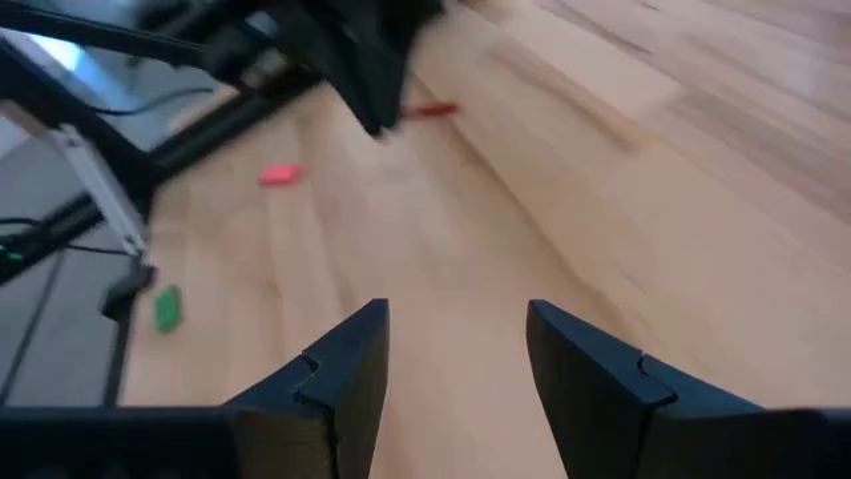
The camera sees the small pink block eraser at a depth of 41.4 cm.
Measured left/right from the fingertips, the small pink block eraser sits 14.7 cm left.
